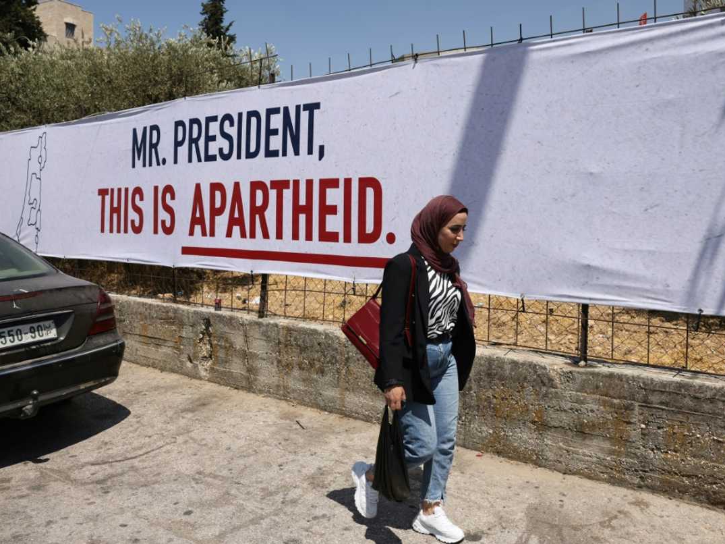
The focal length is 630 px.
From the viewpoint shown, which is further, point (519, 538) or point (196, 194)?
point (196, 194)

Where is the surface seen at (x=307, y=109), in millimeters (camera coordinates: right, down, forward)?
(-451, -1324, 5182)

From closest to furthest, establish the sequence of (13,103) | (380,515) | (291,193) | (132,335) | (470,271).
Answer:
1. (380,515)
2. (470,271)
3. (291,193)
4. (132,335)
5. (13,103)

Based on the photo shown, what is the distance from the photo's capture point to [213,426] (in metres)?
4.82

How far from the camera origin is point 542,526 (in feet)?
10.8

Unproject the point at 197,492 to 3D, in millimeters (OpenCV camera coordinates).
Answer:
(-963, 1288, 3719)

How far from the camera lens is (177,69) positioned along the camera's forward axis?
1051cm

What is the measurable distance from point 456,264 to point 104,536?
87.9 inches

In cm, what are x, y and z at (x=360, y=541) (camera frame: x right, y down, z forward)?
(-1, 134, 317)

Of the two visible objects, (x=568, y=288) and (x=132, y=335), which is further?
(x=132, y=335)

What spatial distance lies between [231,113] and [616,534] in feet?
14.6

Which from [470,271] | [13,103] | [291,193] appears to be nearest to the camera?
[470,271]

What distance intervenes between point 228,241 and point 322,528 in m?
3.10

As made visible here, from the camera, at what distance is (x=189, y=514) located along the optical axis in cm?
344

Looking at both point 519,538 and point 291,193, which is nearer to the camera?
point 519,538

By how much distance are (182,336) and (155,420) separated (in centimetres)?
120

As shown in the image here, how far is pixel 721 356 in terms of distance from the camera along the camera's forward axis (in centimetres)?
521

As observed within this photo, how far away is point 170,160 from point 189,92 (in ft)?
15.4

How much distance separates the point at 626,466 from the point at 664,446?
252mm

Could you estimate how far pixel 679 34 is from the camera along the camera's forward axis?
137 inches

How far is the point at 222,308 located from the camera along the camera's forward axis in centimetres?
599

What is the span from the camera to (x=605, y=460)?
12.3ft

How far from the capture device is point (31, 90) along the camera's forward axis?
1186 centimetres
